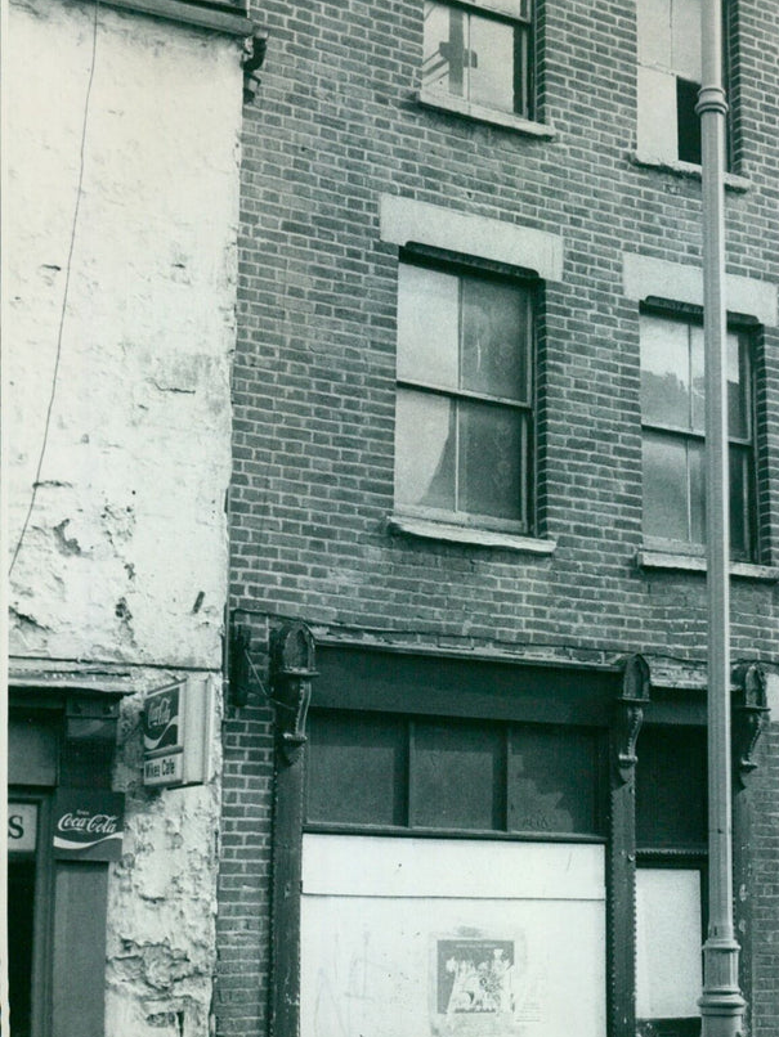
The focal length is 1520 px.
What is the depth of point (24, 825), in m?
8.828
